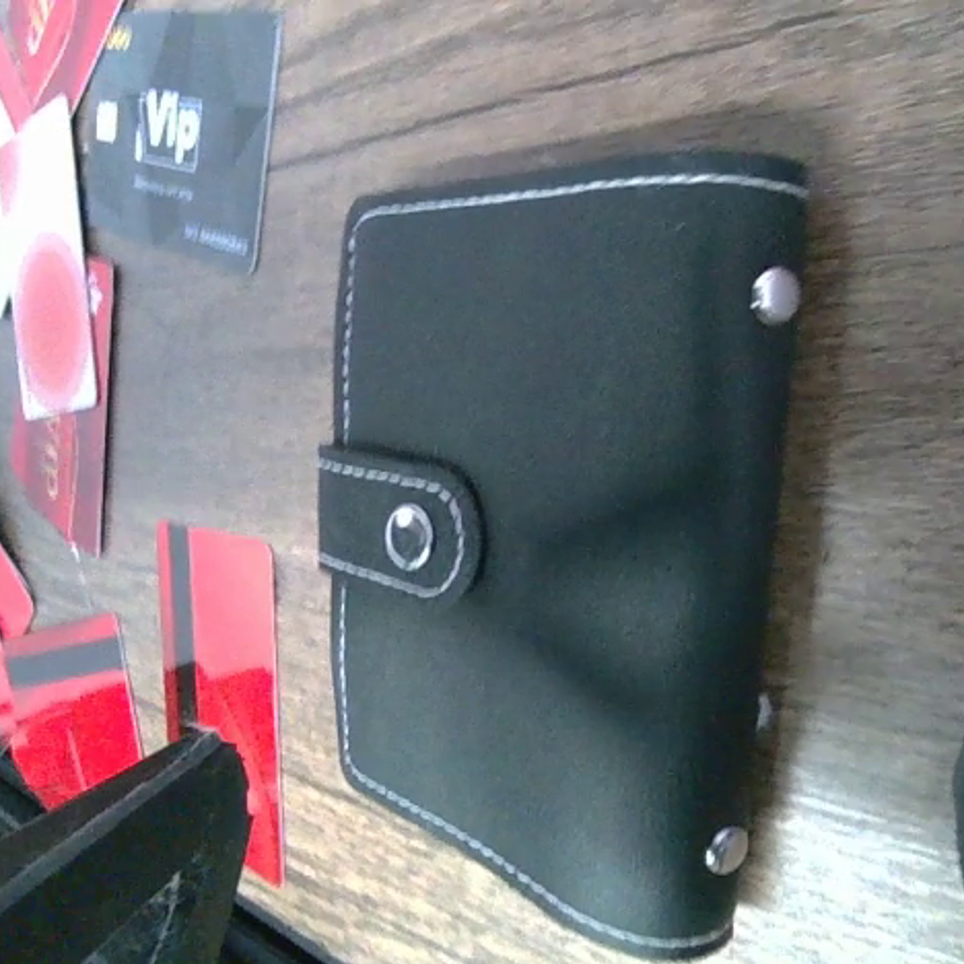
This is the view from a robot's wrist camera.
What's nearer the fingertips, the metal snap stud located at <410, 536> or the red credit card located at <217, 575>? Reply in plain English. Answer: The answer is the metal snap stud.
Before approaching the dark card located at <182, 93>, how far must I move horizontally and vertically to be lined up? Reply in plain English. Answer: Move 9.9 cm left and 7.8 cm up.
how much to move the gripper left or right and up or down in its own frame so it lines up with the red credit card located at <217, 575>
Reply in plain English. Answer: Move the gripper 9.5 cm left and 3.1 cm down.
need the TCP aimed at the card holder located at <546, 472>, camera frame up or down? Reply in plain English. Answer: Up.
